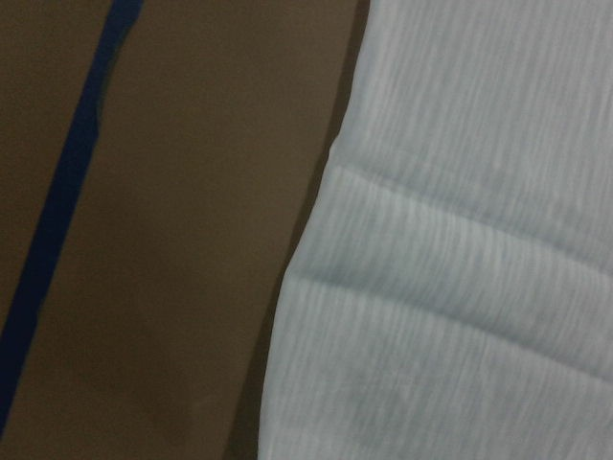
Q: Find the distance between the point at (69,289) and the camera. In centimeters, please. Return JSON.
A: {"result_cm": 15.3}
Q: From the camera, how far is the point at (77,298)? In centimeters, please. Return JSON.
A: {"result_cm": 15.3}
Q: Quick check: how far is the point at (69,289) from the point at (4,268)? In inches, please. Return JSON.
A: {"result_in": 0.9}
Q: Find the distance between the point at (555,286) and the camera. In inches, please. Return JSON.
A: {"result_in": 7.4}
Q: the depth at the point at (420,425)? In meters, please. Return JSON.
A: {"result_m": 0.175}
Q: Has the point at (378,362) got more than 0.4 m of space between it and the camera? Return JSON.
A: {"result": false}
